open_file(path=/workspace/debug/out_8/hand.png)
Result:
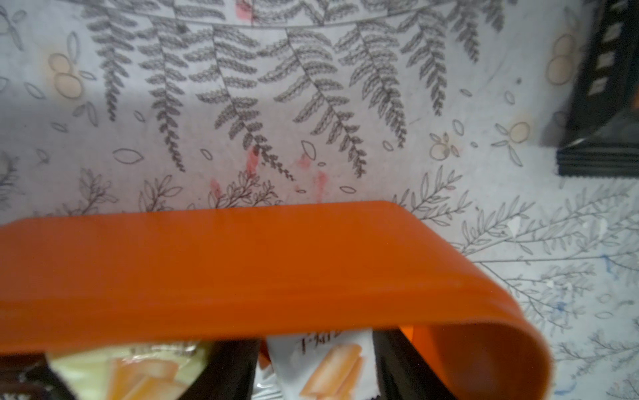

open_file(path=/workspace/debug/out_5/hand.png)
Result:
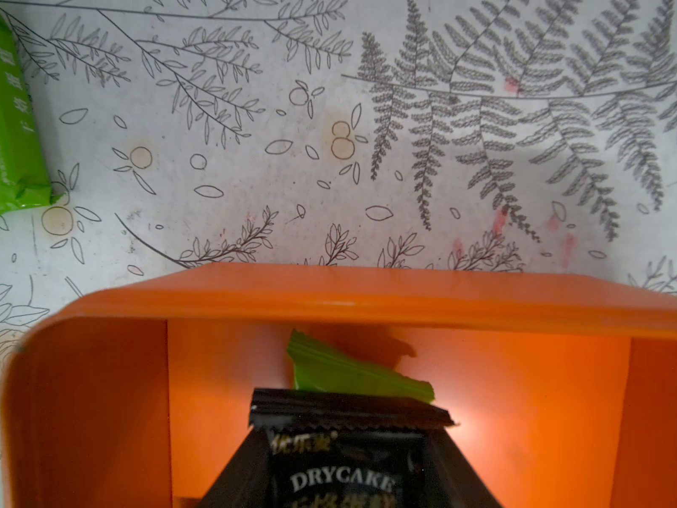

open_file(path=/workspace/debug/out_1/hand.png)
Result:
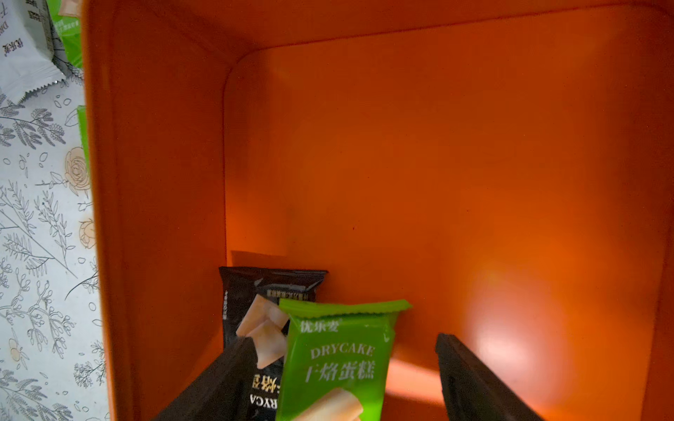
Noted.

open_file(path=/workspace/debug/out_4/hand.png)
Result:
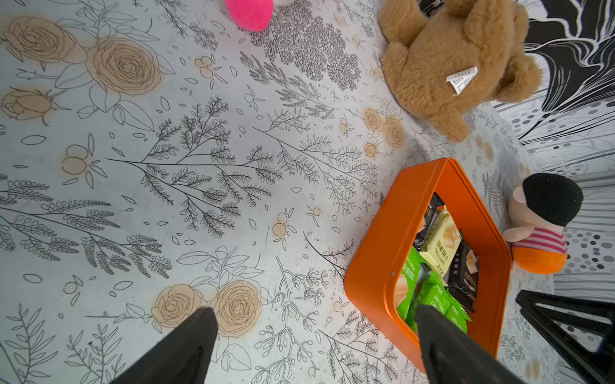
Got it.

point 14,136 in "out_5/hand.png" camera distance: 10 centimeters
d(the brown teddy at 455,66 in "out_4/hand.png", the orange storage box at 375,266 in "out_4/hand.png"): 22 centimeters
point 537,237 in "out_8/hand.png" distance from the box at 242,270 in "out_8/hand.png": 13 centimeters
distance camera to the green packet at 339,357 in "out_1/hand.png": 9 centimeters
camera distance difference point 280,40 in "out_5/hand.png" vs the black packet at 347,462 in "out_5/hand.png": 4 centimeters
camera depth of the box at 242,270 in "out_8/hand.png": 5 centimeters
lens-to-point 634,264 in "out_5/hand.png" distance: 11 centimeters
